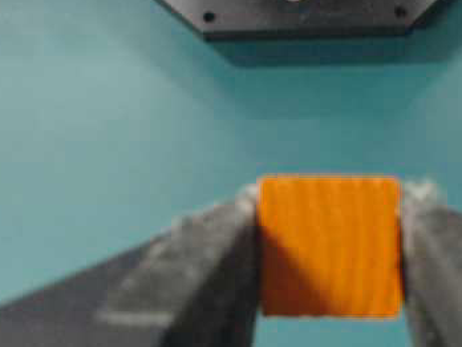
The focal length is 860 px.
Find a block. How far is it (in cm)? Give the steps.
Pixel: (329, 246)
Endpoints: (329, 176), (329, 317)
Size in pixels = 317 - 176 = 141 px
Real size ≈ 2.4 cm
Depth = focal length * real size / size in pixels = 860 * 2.4 / 141 = 14.6 cm
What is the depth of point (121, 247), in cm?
30.0
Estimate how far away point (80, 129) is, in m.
0.32
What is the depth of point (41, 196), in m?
0.31
